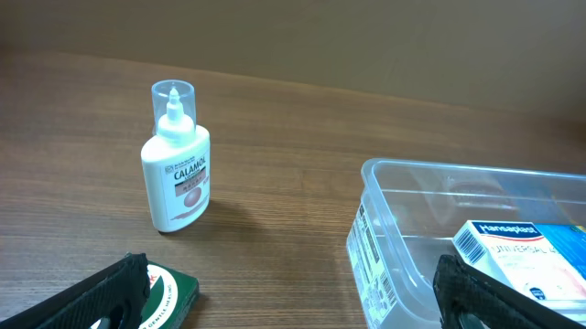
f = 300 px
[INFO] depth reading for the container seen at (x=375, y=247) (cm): 21.8
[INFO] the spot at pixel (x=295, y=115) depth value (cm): 49.3
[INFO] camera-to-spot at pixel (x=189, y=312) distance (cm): 22.7
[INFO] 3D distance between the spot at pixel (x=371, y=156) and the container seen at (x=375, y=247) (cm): 23.6
